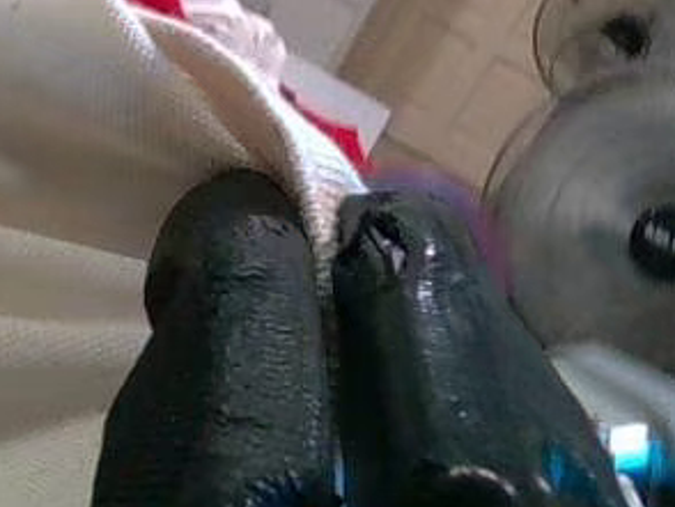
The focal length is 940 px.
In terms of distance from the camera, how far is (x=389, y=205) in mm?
85

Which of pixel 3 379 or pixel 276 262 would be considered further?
pixel 3 379

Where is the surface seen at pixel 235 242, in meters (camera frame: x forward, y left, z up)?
(0.076, 0.008, 0.001)

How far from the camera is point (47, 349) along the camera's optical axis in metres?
0.11

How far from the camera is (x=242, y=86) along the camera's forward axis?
9.2 centimetres

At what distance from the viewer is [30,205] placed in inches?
4.20

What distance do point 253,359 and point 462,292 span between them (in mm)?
19

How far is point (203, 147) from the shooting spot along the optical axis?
9.5 centimetres

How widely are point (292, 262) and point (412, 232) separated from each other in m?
0.01

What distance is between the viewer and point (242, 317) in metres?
0.07

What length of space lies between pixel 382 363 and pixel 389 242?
14 mm

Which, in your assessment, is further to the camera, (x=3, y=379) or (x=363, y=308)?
(x=3, y=379)

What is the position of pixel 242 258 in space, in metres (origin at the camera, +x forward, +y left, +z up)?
(0.074, 0.008, 0.000)

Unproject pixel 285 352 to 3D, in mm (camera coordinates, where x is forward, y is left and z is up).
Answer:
(67, 4, -7)

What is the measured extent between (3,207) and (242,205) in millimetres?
40

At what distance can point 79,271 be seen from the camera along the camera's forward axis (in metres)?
0.11

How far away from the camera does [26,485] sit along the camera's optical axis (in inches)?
4.11

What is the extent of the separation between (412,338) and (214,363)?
0.01 metres

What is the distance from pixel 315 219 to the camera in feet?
0.28
